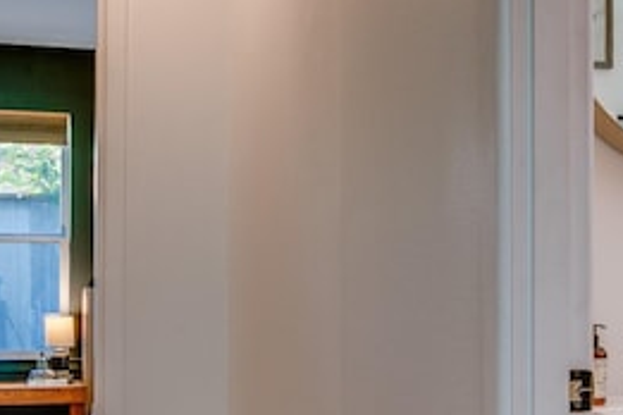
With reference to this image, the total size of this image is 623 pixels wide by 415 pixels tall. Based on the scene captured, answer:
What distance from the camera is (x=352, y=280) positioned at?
6.89 ft

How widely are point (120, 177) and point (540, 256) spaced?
2104 mm

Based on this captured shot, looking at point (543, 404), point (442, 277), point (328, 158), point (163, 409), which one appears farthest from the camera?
point (163, 409)

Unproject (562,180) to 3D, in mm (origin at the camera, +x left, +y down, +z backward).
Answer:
(-360, -38, -1427)

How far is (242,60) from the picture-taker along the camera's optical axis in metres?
3.19

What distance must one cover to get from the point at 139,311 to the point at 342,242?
129cm

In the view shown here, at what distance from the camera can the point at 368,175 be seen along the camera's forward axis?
2031 millimetres

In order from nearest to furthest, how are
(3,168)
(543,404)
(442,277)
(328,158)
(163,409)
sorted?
(543,404) → (442,277) → (328,158) → (163,409) → (3,168)

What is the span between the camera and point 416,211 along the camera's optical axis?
69.6 inches

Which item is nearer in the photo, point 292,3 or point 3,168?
point 292,3

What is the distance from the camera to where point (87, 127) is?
6559mm

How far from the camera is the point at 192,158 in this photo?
3363 millimetres

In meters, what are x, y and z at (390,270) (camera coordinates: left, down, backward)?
(-0.15, 0.12, -1.89)

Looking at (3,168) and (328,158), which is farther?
(3,168)

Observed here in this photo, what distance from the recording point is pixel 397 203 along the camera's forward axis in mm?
1866

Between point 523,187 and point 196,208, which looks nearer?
point 523,187

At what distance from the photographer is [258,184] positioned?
9.69ft

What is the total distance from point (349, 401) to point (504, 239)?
0.78 metres

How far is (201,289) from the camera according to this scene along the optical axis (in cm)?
334

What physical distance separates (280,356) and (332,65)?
0.83 meters

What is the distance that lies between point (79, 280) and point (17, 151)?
95 cm

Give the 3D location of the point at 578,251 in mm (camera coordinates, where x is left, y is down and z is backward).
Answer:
(-385, 64, -1422)

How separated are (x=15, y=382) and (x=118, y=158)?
3589 mm
